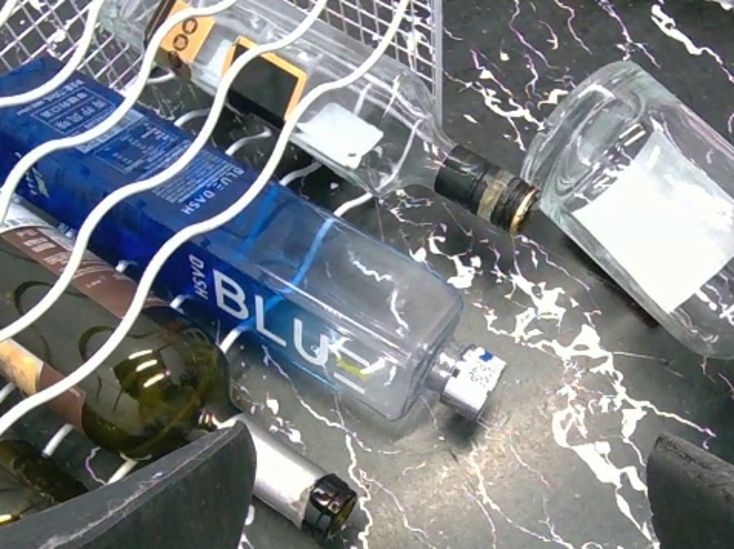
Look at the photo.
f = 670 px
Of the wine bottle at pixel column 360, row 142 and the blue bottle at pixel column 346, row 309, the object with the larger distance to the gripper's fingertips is the wine bottle.
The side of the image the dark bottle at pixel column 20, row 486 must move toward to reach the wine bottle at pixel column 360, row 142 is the right.
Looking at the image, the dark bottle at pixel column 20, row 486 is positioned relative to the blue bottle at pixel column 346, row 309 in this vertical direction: down.
